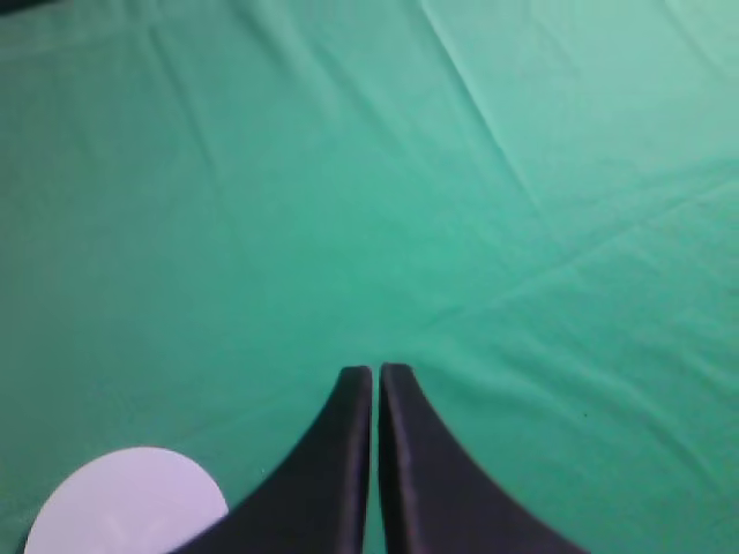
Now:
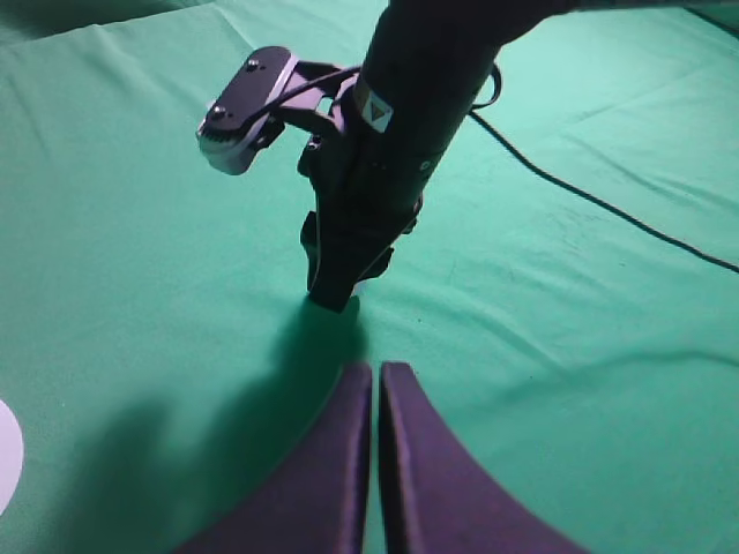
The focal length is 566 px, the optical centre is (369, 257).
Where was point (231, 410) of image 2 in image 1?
hidden
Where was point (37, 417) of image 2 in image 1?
[236, 486]
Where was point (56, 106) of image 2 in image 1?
[209, 90]
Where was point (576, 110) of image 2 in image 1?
out of view
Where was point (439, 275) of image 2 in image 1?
[608, 361]
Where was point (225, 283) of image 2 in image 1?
[396, 349]
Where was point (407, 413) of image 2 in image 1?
on the gripper
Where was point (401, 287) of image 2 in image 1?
[568, 373]
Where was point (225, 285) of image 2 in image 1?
[396, 352]
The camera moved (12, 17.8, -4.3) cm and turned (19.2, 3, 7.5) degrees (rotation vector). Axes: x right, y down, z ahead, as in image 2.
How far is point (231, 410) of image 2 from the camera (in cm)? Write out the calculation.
Match in image 1: hidden, so can't triangulate
Estimated depth: about 35.2 cm
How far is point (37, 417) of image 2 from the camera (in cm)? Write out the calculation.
Match in image 1: (236, 486)
Lens distortion: small
Corrected for the turn = (236, 486) rotated by (-19.2, -3, -7.5) degrees = (222, 783)
Shift in y = 783 - 417 = 366 px
Pixels from centre = 783 - 257 = 526 px
Depth = (focal length * move down - pixels from centre * move ahead) / shift = (566 * 17.8 - 526 * (-4.3)) / 366 = (10074.8 - (-2261.8)) / 366 = 12336.6 / 366 = 33.7 cm
